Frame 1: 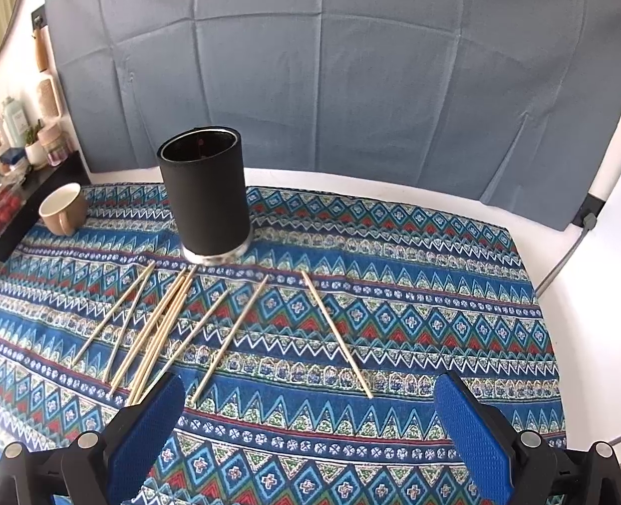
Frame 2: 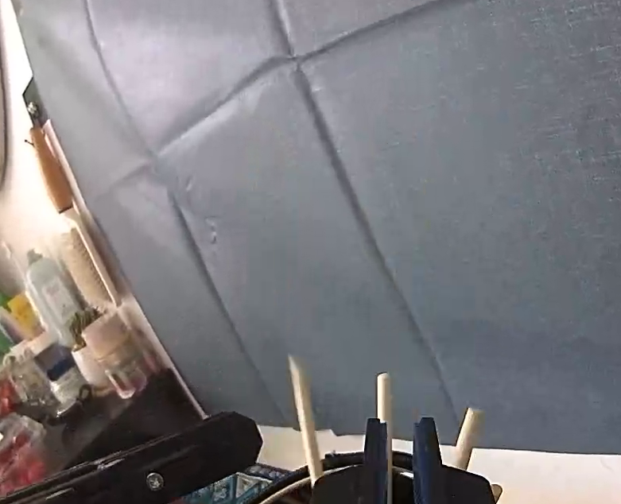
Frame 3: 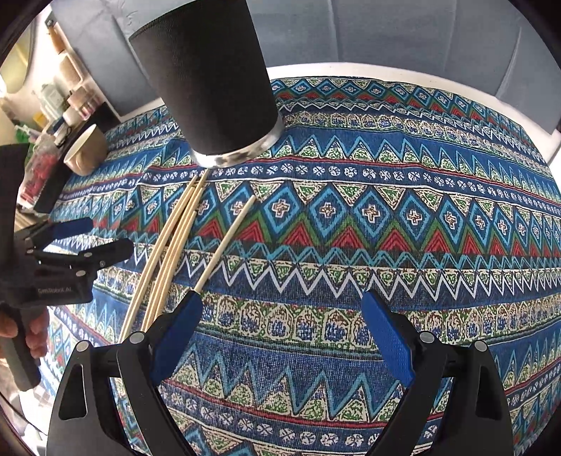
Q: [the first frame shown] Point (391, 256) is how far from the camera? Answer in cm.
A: 44.8 cm, roughly.
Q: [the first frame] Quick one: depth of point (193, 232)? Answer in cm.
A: 38.7 cm.
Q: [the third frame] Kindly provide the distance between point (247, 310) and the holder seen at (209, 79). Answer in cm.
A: roughly 17.5 cm
